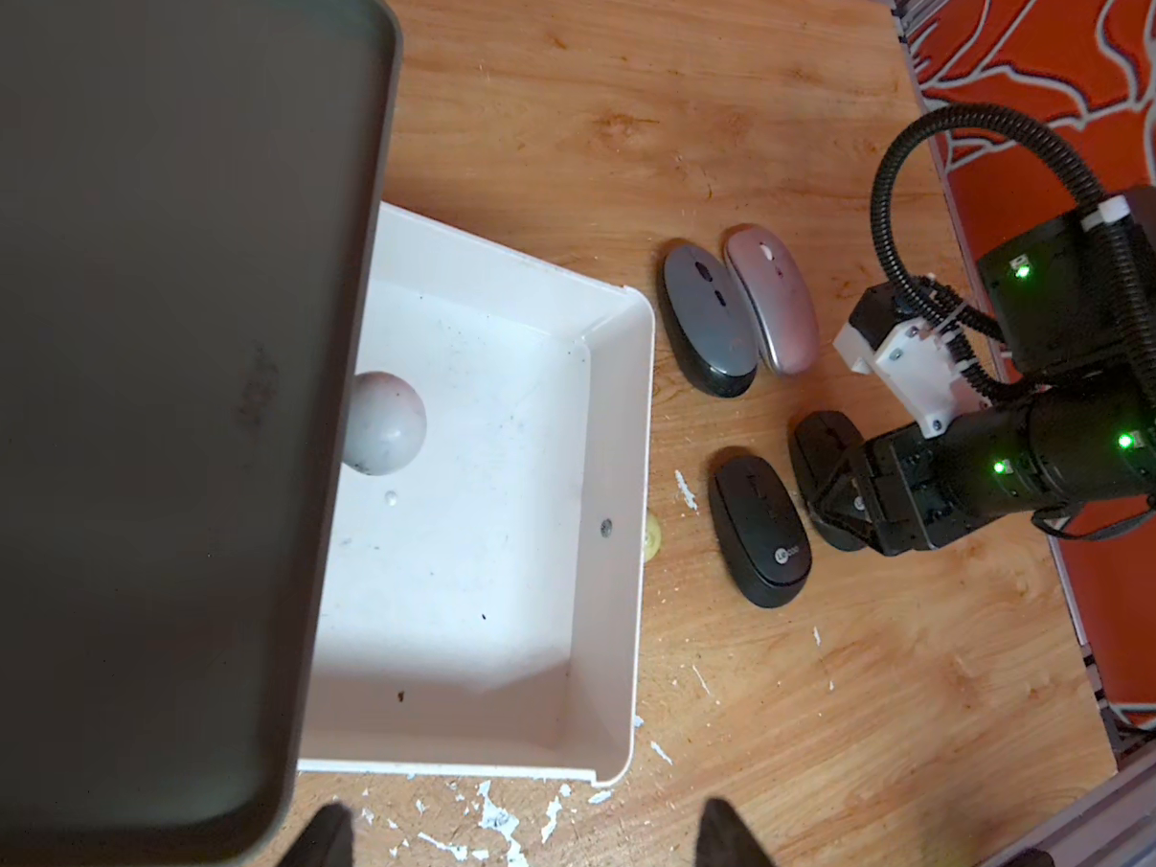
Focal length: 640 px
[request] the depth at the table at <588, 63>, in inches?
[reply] 19.1 in.
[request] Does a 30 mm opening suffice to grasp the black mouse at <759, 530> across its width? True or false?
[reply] False.
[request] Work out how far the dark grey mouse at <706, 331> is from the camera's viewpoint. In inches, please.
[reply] 17.6 in.
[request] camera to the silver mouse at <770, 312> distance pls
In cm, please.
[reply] 48.0 cm.
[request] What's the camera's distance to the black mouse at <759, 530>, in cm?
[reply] 43.2 cm.
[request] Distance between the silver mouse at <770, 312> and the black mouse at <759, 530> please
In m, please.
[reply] 0.157 m.
